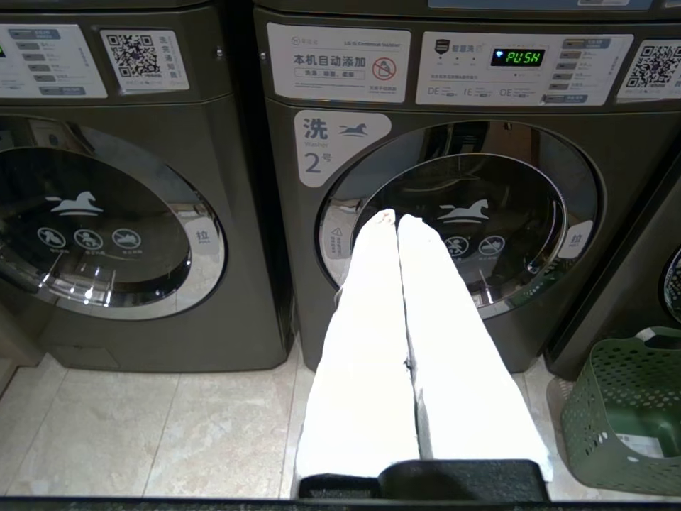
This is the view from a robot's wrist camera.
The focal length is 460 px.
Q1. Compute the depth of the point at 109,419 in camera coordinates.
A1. It's about 1290 millimetres away.

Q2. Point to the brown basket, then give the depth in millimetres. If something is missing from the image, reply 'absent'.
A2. absent

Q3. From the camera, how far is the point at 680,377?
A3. 1132 millimetres, roughly.

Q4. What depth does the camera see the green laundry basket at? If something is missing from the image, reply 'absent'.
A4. That's 1194 millimetres.

